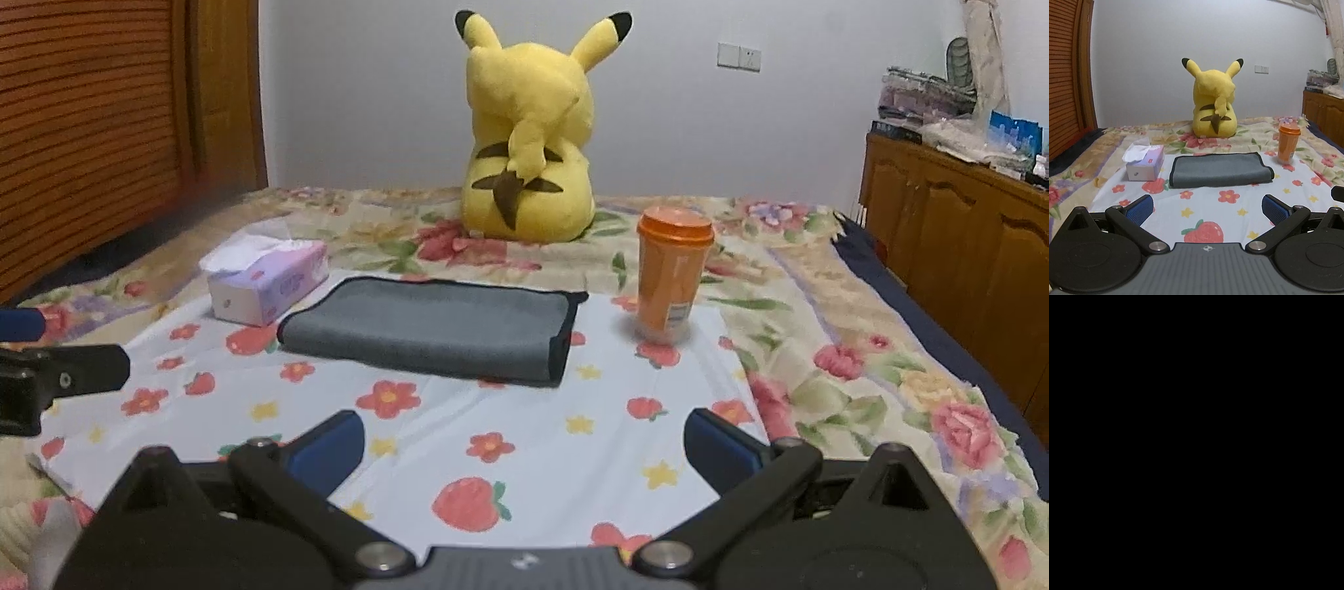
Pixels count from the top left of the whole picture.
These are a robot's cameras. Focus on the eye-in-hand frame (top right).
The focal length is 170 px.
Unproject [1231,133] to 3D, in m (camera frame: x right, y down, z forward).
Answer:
(0.175, -0.073, 0.847)

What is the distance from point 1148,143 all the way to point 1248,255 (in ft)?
1.831

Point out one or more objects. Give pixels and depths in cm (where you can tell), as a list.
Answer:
- tissue box (1144,163): 46.9 cm
- orange lidded cup (1288,144): 51.1 cm
- white fruit-print cloth (1207,211): 36.0 cm
- wooden headboard (1052,91)
- yellow plush toy (1215,102): 77.8 cm

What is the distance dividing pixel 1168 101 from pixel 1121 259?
183.1cm

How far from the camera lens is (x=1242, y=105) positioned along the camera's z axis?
181.1cm

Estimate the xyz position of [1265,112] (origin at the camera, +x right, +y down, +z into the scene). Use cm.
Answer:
(79.8, -42.2, 183.5)

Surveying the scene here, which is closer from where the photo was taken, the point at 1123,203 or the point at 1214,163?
the point at 1123,203

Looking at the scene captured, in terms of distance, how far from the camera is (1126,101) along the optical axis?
1.756 meters

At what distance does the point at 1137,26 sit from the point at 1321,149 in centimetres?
200.4

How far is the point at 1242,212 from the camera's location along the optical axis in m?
0.349

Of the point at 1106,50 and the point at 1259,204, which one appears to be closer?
the point at 1259,204

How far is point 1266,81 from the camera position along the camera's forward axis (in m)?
1.694

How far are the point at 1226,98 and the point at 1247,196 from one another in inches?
20.45

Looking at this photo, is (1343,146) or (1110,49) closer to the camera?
(1343,146)

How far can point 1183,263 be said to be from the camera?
0.158 ft

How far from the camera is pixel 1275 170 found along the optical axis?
511 millimetres

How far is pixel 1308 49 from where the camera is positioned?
148.6cm

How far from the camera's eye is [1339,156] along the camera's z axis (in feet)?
1.957
